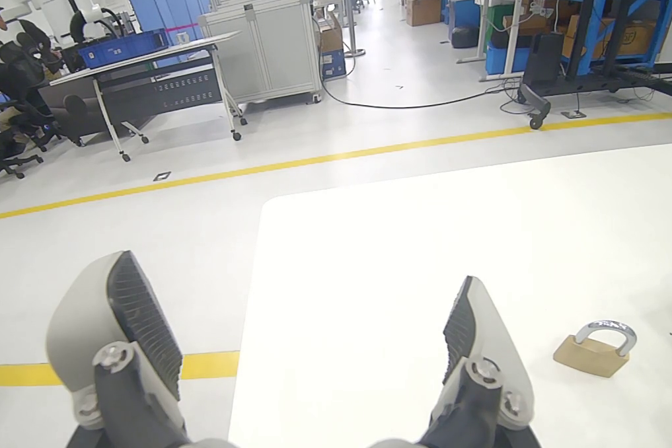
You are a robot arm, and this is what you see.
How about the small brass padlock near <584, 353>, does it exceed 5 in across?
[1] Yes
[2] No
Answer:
2
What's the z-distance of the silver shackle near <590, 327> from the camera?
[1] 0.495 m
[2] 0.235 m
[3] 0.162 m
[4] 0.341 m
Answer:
2
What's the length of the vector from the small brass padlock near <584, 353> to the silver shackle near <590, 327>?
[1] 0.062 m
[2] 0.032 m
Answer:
2
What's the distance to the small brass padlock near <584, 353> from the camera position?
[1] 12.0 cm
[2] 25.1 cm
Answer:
2
